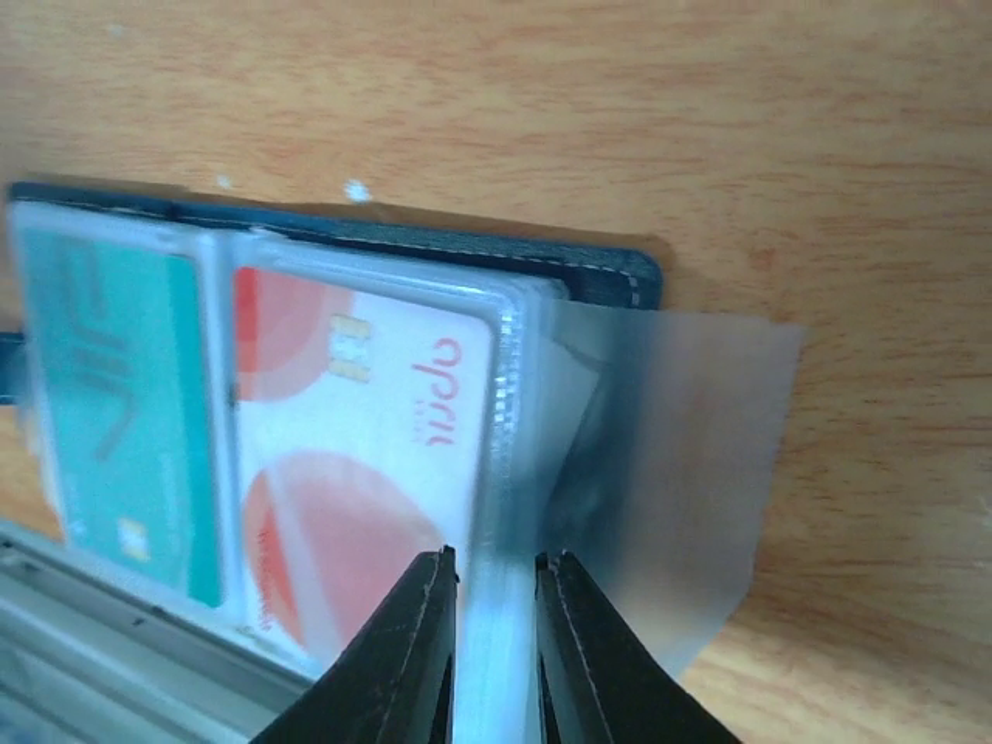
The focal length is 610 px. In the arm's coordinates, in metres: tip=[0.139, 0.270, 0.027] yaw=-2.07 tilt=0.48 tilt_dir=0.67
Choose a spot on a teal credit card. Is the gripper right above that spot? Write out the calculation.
Teal credit card: at (115, 332)
Going straight down, the gripper lands at: (515, 558)
Offset right in the picture: about -0.094 m
Offset up in the picture: about 0.031 m
Picture right, in the arm's axes = (cos(yaw), sin(yaw)) = (cos(-2.07), sin(-2.07)) = (-0.479, -0.878)
Picture up, in the arm's axes = (-sin(yaw), cos(yaw)) = (0.878, -0.479)
Move = offset right * picture right + offset up * picture up = -0.094 * (-0.479, -0.878) + 0.031 * (0.878, -0.479) = (0.072, 0.068) m
Goal = tip + move = (0.139, 0.270) + (0.072, 0.068) = (0.211, 0.338) m
Distance to move = sqrt(0.072^2 + 0.068^2) = 0.099 m
Lined up (within 0.02 m)? 0.099 >= 0.02, so no
